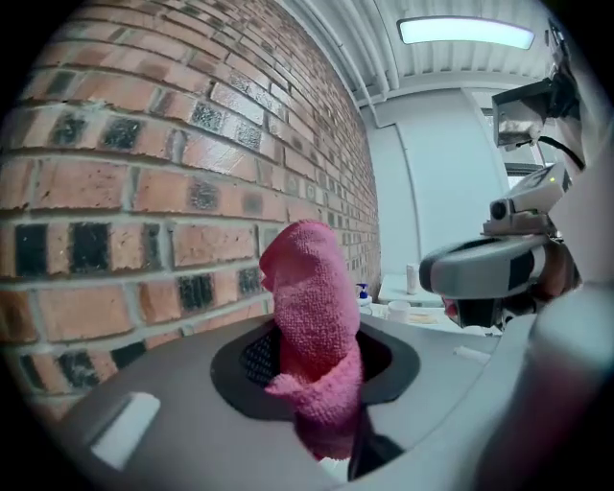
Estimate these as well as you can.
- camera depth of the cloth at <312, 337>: 6 cm
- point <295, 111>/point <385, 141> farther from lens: Point <385, 141>
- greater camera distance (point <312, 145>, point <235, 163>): Point <312, 145>
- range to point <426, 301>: 65 cm
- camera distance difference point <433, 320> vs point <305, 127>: 8 cm
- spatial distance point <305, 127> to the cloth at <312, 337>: 47 cm
